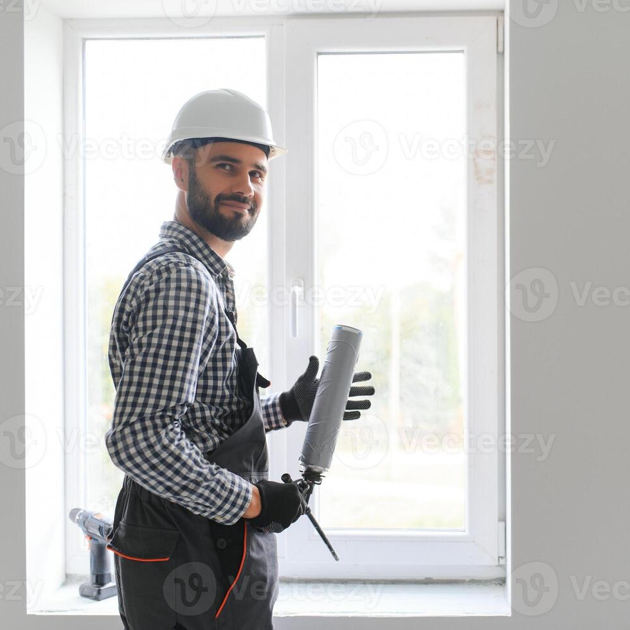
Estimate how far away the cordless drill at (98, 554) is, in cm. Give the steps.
Edges: (85, 509), (97, 601)
Physical size ≈ 23.7 cm
Apparent size = √((97 − 85)² + (601 − 509)²) = 93 px
Focal length ≈ 650 px
Depth = focal length × physical size / apparent size = 650 × 23.7 / 93 = 165.6 cm
